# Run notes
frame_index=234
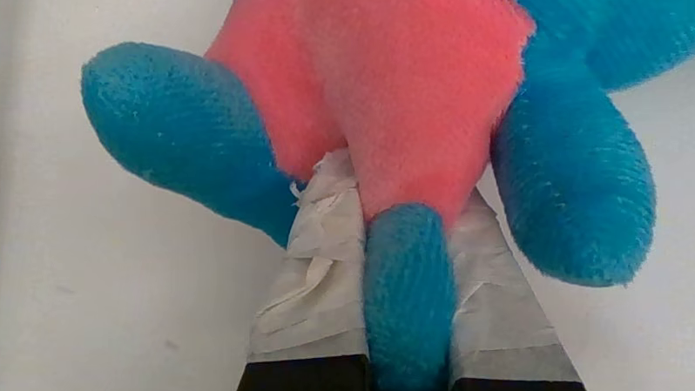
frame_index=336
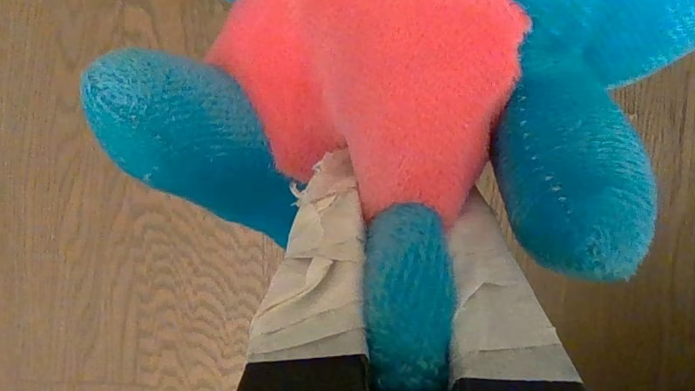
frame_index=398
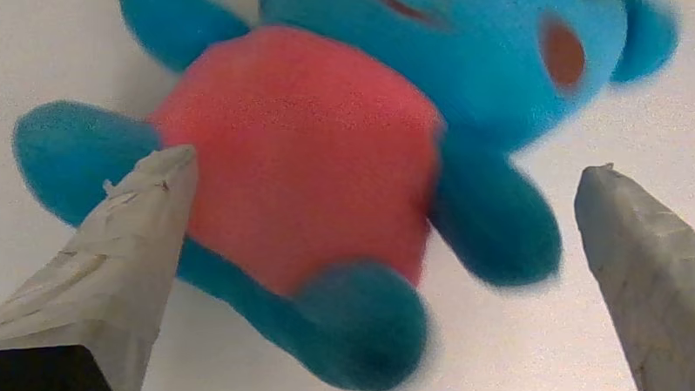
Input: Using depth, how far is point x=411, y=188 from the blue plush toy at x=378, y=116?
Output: approx. 1.9 cm
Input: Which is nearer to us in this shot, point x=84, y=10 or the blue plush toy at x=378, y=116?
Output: the blue plush toy at x=378, y=116
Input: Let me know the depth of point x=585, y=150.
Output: approx. 24.4 cm
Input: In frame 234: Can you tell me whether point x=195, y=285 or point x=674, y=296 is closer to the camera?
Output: point x=674, y=296
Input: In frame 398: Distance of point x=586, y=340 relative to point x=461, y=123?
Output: approx. 12.1 cm
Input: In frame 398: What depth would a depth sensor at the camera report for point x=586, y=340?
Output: approx. 21.8 cm
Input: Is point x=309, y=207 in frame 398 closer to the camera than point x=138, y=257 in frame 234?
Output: yes
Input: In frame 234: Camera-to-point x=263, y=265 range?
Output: approx. 19.8 cm
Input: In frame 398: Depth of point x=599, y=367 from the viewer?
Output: approx. 21.6 cm
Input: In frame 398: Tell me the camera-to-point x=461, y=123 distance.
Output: approx. 14.7 cm
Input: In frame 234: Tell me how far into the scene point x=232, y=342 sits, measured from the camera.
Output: approx. 18.6 cm
